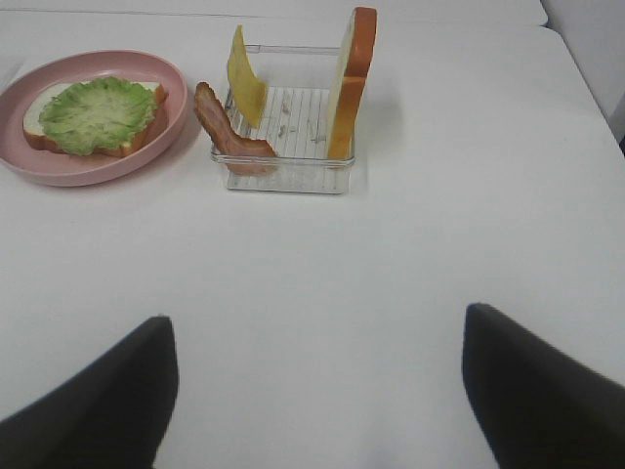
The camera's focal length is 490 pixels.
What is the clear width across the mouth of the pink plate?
19.8 cm
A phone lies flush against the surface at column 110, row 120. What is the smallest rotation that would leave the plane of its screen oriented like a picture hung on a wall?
78 deg
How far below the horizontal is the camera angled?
52 deg
